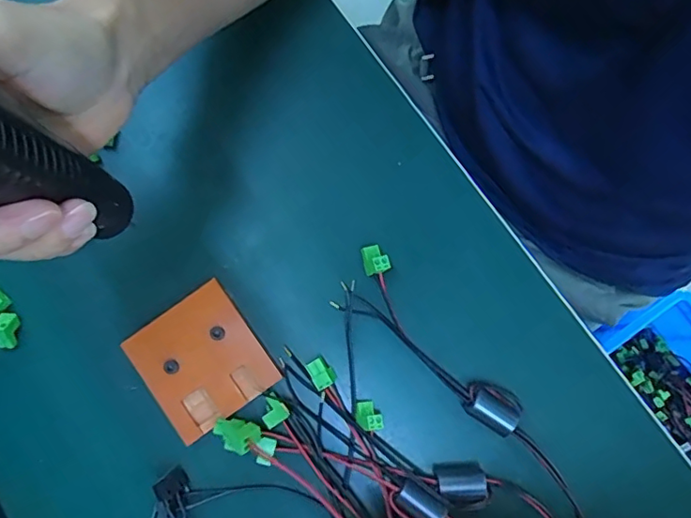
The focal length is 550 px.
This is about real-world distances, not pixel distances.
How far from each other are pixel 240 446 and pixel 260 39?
0.861ft

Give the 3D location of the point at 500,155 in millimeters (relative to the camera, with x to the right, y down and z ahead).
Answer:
(117, -78, 421)

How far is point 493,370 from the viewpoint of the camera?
444mm

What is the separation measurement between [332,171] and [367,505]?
23.2 centimetres

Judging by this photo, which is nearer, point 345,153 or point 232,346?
point 232,346

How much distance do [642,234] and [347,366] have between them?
0.239 m

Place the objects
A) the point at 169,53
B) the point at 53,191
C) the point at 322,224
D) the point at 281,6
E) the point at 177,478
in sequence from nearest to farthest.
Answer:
the point at 53,191
the point at 169,53
the point at 177,478
the point at 281,6
the point at 322,224

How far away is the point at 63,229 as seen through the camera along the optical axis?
0.226 m

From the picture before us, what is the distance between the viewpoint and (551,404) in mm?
427

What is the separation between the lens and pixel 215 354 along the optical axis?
0.345 meters

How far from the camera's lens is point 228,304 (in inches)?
13.81

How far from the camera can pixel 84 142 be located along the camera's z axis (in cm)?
27.4

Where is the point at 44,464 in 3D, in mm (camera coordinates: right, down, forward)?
(-193, 131, 347)

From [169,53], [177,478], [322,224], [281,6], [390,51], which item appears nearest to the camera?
[169,53]

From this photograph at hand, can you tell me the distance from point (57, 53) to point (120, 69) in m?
0.043

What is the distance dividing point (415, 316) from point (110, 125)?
267 millimetres

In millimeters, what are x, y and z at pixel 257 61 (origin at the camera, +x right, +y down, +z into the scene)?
(-60, -135, 383)

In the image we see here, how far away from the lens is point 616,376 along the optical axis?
424 millimetres

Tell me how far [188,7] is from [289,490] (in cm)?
28.3

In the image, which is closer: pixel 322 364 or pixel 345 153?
pixel 322 364

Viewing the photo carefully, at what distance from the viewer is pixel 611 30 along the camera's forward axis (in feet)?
0.900

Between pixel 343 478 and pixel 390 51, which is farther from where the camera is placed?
pixel 390 51

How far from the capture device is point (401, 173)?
0.432 metres
